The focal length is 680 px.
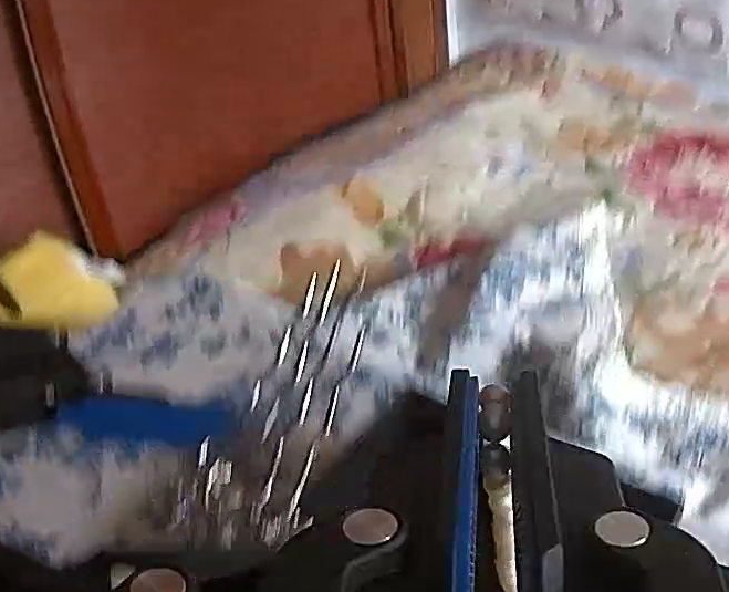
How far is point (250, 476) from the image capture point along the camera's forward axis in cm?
33.7

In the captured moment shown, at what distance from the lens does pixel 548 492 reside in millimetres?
89

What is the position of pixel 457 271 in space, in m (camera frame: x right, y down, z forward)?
(0.115, -0.030, 0.838)

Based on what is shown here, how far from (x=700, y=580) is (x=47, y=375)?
190mm

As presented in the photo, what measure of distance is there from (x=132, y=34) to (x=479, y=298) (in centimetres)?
63.1

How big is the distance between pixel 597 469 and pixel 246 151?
1.13 metres

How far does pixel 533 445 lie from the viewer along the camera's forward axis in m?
0.10

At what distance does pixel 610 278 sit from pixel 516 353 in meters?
0.20

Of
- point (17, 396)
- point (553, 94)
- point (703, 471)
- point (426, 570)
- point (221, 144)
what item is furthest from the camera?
point (553, 94)

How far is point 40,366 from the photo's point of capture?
203 millimetres

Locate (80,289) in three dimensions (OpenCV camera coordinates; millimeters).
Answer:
(-301, -1, 676)

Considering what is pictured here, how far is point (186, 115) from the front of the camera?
1043mm

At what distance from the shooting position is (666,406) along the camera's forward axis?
625 millimetres

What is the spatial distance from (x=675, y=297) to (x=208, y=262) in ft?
1.94

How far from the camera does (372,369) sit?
383 millimetres

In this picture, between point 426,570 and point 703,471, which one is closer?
point 426,570

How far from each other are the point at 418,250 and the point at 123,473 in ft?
2.08

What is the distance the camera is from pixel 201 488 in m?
0.34

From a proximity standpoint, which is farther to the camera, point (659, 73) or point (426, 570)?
point (659, 73)

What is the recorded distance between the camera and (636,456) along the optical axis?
1.908 feet

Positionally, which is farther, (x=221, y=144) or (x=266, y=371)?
(x=221, y=144)

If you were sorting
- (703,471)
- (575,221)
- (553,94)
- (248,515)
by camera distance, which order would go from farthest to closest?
1. (553,94)
2. (575,221)
3. (703,471)
4. (248,515)

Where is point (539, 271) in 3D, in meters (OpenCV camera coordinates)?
(0.211, -0.028, 0.806)
